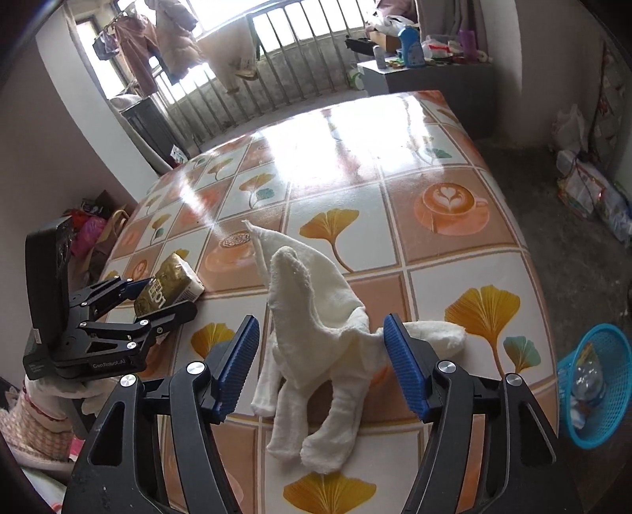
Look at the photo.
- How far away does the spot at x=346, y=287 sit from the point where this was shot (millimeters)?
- Approximately 141 millimeters
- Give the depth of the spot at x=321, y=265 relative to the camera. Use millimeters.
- Approximately 143 millimeters
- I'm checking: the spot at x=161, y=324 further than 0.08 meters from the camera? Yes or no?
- Yes
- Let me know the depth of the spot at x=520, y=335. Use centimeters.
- Approximately 11.0 centimeters
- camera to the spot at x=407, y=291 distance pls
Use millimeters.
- Approximately 153 millimeters
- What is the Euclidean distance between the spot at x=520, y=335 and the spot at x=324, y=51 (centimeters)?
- Approximately 238.2 centimeters
